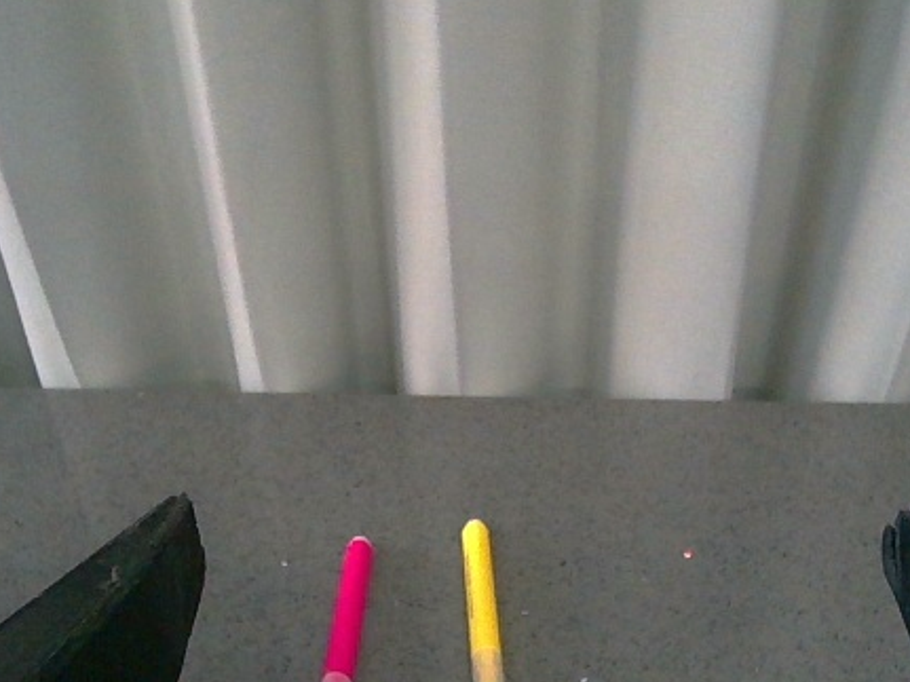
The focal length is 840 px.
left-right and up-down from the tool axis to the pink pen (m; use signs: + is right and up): -0.069, -0.281
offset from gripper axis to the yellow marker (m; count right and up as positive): -0.001, -0.282
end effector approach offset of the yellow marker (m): 0.266
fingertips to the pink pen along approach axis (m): 0.246
